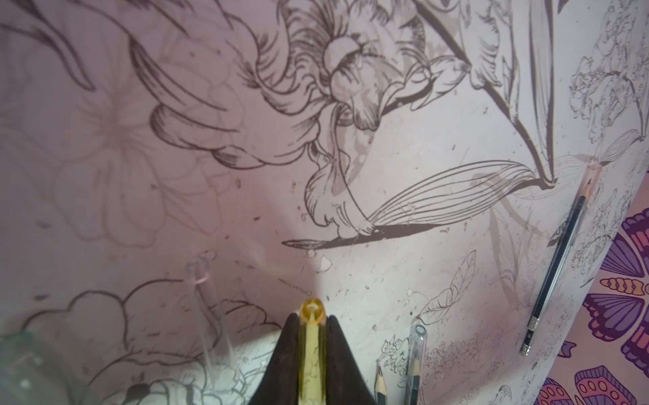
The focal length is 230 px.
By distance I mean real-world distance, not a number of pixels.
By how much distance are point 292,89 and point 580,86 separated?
0.846ft

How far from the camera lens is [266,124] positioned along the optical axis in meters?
0.073

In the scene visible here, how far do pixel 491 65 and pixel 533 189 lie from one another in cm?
13.1

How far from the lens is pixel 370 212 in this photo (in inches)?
4.17

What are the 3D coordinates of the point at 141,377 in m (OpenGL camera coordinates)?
(-0.056, -0.055, -0.074)

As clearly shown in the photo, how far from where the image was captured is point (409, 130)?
10.5 cm

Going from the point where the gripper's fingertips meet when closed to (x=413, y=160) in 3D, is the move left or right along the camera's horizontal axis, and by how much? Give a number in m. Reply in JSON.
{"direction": "right", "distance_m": 0.049}

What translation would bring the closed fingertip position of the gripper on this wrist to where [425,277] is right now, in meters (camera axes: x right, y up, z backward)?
(0.071, 0.003, -0.049)

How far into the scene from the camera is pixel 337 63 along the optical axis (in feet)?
0.262

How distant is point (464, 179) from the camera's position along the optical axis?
0.451 feet

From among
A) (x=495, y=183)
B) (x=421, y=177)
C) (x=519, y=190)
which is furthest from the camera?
(x=519, y=190)

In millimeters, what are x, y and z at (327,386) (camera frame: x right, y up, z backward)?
(4, -51, -65)

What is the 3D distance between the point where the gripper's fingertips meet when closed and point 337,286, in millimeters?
20

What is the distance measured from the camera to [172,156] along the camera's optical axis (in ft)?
0.208

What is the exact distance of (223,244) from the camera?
0.250ft

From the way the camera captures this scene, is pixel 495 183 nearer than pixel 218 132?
No

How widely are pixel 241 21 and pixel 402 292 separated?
142mm

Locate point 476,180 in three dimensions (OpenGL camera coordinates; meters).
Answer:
(0.104, 0.011, -0.144)

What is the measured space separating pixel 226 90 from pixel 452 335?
0.753ft

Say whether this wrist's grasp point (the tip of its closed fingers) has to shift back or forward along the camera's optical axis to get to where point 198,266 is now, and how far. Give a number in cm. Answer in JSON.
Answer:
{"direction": "back", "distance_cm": 2.1}

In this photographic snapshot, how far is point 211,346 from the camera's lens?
0.084 m

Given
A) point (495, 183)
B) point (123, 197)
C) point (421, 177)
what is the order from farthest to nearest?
point (495, 183) → point (421, 177) → point (123, 197)

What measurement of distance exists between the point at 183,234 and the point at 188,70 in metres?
0.044

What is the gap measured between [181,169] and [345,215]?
6.3 centimetres

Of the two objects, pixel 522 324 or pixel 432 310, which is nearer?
pixel 432 310

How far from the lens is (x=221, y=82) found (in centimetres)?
6.5

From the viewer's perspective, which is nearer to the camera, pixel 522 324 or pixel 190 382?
pixel 190 382
